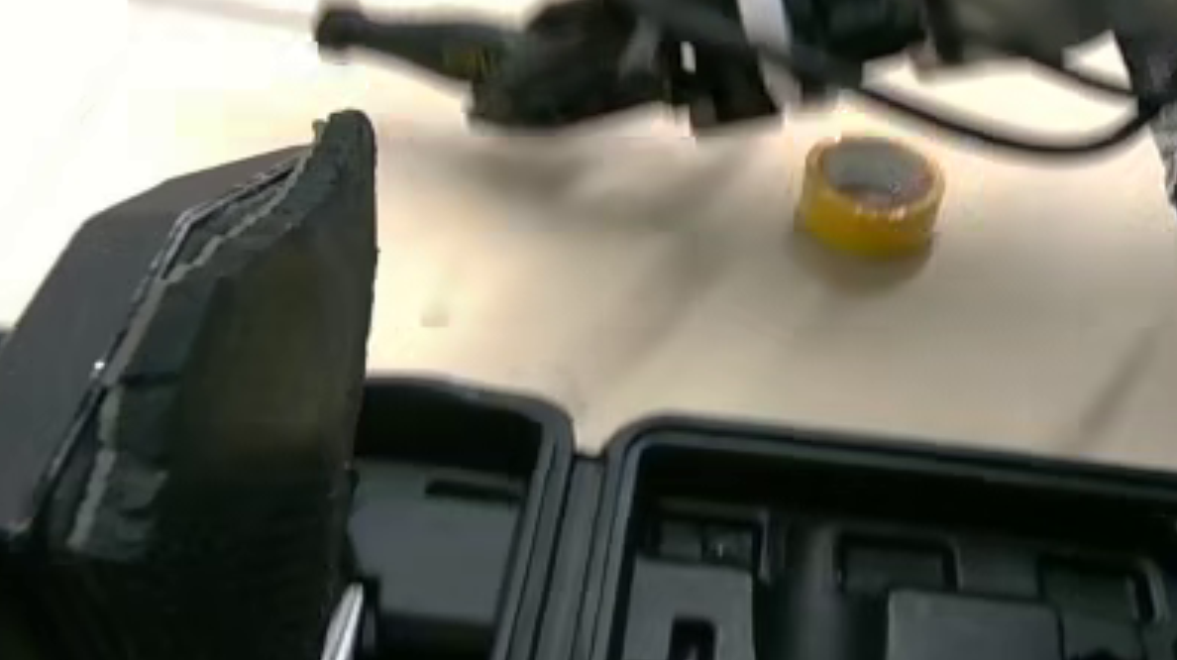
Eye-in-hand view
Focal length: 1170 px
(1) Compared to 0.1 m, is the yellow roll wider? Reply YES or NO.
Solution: NO.
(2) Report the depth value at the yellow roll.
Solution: Approximately 0.383 m.
